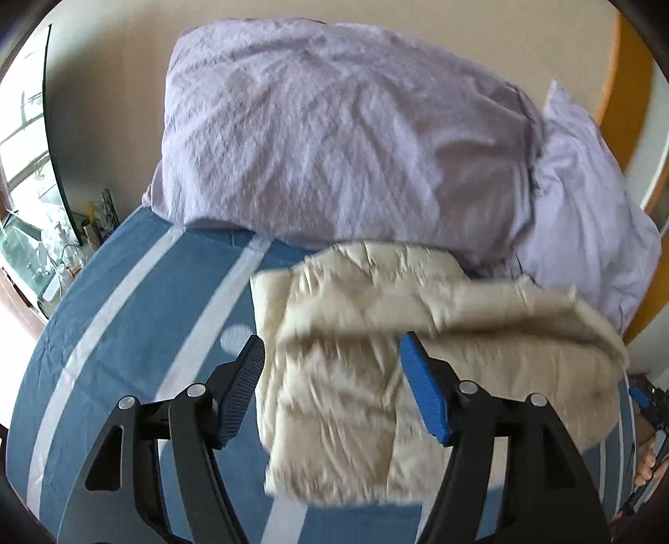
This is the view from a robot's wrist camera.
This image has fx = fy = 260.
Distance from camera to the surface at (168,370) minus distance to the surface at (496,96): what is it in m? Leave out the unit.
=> -0.044
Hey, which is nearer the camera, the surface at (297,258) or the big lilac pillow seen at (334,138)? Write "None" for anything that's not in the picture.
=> big lilac pillow seen at (334,138)
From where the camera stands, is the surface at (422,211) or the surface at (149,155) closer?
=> surface at (422,211)
